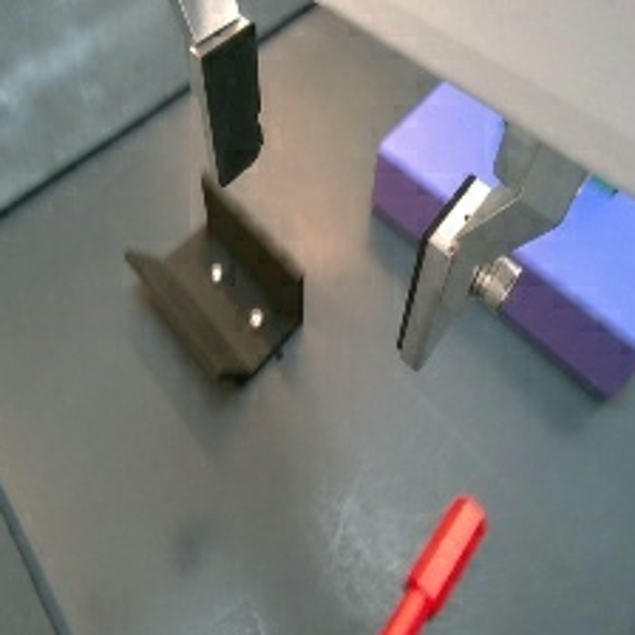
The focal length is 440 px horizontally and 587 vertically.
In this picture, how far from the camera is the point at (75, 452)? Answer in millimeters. 310
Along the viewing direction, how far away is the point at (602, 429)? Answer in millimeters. 336
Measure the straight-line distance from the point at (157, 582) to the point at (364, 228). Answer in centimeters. 27.9
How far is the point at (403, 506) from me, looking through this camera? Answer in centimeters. 30.4
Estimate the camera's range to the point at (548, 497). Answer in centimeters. 31.1
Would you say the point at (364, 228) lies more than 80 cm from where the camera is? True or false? False.
